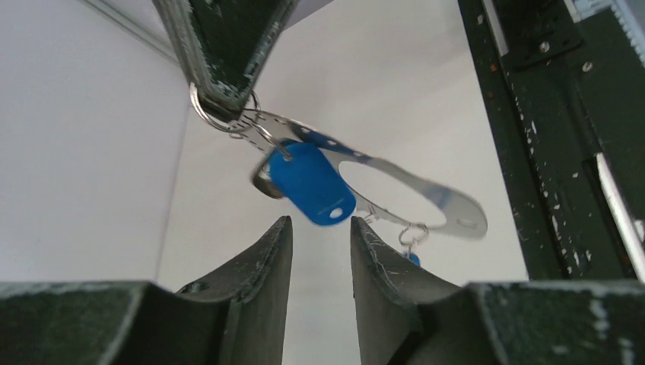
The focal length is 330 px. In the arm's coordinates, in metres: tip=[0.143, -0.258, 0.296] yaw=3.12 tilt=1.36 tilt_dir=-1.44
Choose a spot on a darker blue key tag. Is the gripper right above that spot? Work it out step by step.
Darker blue key tag: at (303, 175)
Going straight down, the gripper lands at: (469, 287)
Error right in the picture ≈ 0.012 m (measured in the arm's xy plane; from this camera angle, the point appears left of the landing spot)
Error up in the picture ≈ 0.009 m
Picture right, in the arm's axes = (cos(yaw), sin(yaw)) = (cos(3.12), sin(3.12)) = (-1.000, 0.022)
Picture up, in the arm's axes = (-sin(yaw), cos(yaw)) = (-0.022, -1.000)
Move = error right × picture right + error up × picture up = 0.012 × (-1.000, 0.022) + 0.009 × (-0.022, -1.000) = (-0.012, -0.009) m
Goal = tip + move = (0.143, -0.258) + (-0.012, -0.009) = (0.131, -0.267) m
Length of the move = √((-0.012)² + (-0.009)²) = 0.015 m
Lined up (within 0.02 m)? 0.015 < 0.02, so yes
